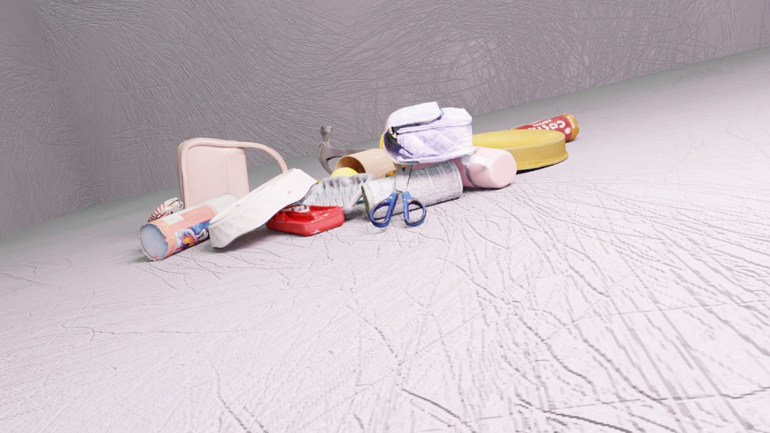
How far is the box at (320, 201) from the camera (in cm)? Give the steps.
Edge pixels: (289, 233), (369, 174)
Real size across the view ≈ 16.8 cm
Size in pixels = √((369 - 289)² + (233 - 174)²) = 99 px
Focal length ≈ 620 px
Distance = focal length · real size / size in pixels = 620 · 16.8 / 99 = 105.2 cm
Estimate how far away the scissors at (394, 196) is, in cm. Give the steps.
Edge pixels: (407, 164), (407, 226)
Real size across the view ≈ 8.8 cm
Size in pixels = 226 - 164 = 62 px
Distance = focal length · real size / size in pixels = 620 · 8.8 / 62 = 88.0 cm
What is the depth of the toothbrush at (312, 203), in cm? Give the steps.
Edge pixels: (300, 202), (363, 201)
Real size across the view ≈ 12.1 cm
Size in pixels = √((363 - 300)² + (202 - 201)²) = 63 px
Distance = focal length · real size / size in pixels = 620 · 12.1 / 63 = 119.1 cm
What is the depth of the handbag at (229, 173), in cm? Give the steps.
Edge pixels: (178, 181), (284, 160)
Real size across the view ≈ 23.1 cm
Size in pixels = √((284 - 178)² + (181 - 160)²) = 108 px
Distance = focal length · real size / size in pixels = 620 · 23.1 / 108 = 132.6 cm
